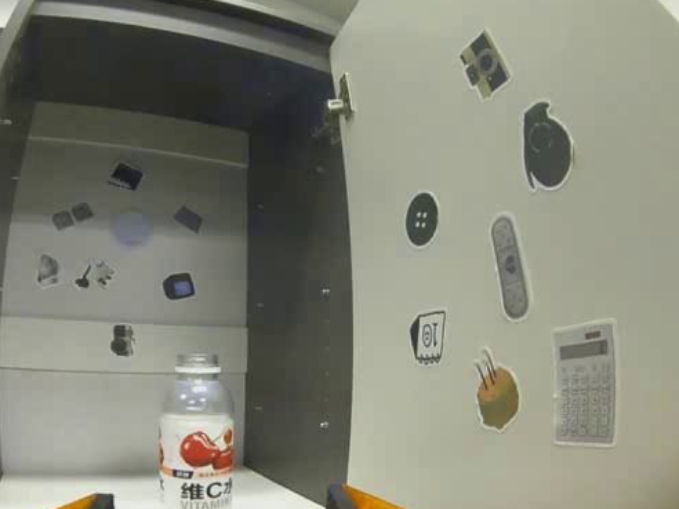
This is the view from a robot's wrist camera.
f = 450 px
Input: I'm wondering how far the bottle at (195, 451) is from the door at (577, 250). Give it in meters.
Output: Close to 0.335 meters.
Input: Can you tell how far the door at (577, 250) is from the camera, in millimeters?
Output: 243 millimeters, roughly.
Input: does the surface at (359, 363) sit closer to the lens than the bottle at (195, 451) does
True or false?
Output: false
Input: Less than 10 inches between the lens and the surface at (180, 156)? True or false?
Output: false
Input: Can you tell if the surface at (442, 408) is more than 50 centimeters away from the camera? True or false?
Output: false
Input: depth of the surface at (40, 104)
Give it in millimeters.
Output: Approximately 548 millimeters.
